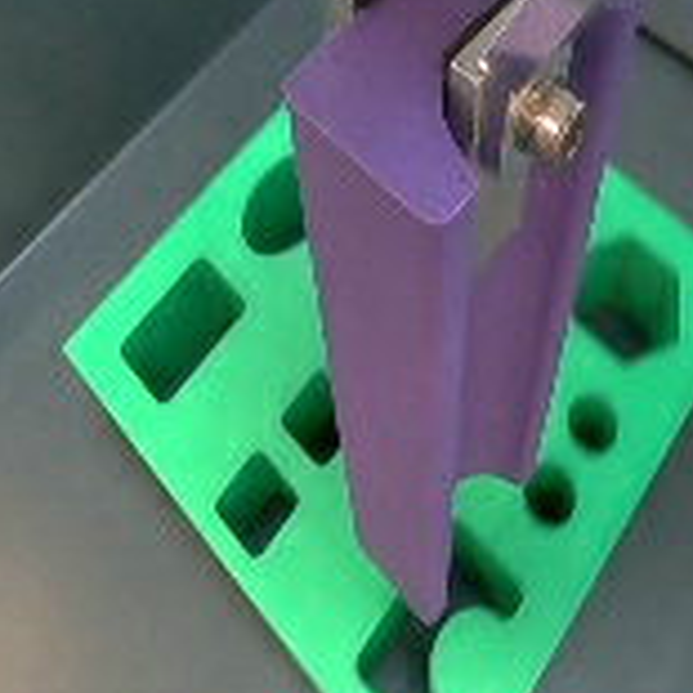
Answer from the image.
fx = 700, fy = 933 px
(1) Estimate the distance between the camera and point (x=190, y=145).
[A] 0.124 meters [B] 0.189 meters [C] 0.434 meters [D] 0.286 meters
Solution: [C] 0.434 meters
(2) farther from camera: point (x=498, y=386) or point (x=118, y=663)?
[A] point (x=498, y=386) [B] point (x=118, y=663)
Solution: [B] point (x=118, y=663)
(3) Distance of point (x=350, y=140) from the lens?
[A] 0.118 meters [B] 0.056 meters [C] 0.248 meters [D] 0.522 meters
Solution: [A] 0.118 meters
